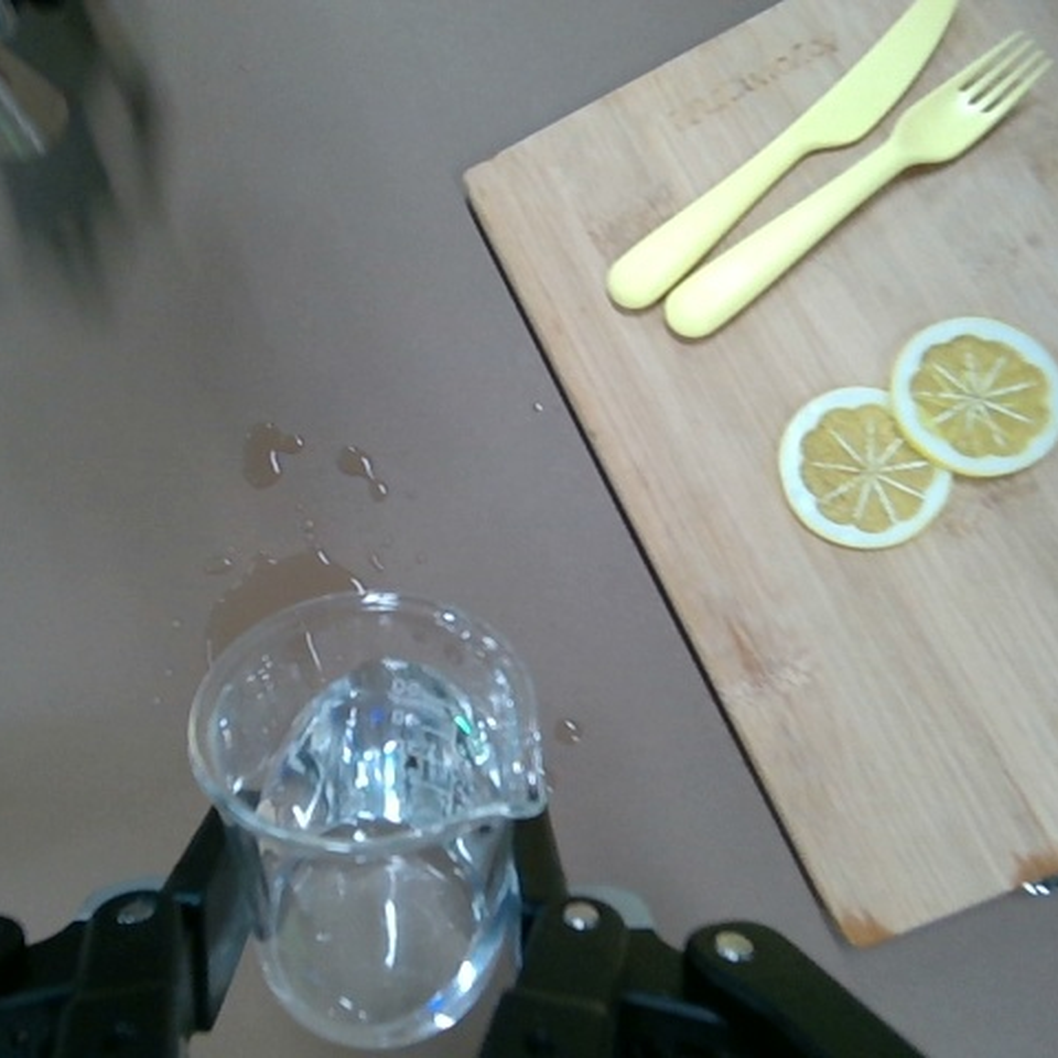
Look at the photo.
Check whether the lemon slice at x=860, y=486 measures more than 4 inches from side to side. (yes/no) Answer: No.
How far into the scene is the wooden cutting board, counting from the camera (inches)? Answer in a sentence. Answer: It's roughly 11.5 inches from the lens.
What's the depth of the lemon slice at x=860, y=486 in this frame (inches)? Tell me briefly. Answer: 11.9 inches, roughly.
